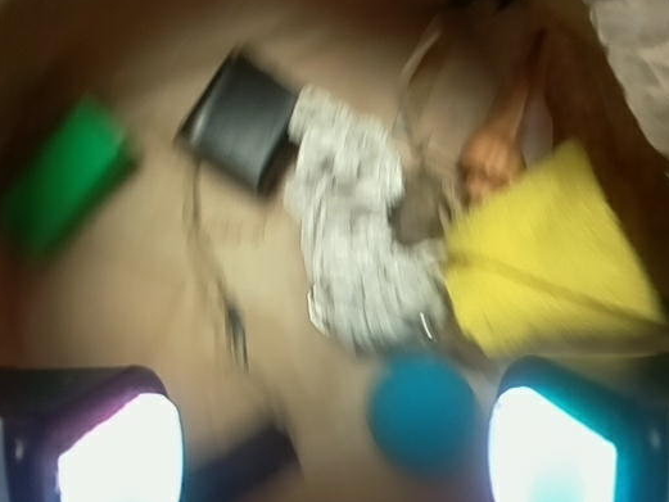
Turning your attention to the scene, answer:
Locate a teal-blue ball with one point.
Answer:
(419, 414)

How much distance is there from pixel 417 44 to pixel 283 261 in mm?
121

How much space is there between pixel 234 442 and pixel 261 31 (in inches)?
7.44

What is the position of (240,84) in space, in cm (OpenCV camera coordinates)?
(-4.1, -7.3, 18.1)

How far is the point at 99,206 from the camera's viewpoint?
0.192 m

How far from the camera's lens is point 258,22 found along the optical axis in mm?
198

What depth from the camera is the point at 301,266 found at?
188 mm

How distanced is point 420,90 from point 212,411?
0.566 feet

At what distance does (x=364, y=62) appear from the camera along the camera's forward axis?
20.2 cm

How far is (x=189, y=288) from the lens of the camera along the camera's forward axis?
0.617ft

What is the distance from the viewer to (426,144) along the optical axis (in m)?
0.193

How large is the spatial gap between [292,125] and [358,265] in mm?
66

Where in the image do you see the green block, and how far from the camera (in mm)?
(63,176), 183 mm

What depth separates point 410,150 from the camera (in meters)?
0.193

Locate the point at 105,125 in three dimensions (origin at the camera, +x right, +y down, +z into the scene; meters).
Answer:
(-0.104, -0.058, 0.187)

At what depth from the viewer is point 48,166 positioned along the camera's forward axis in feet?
0.600
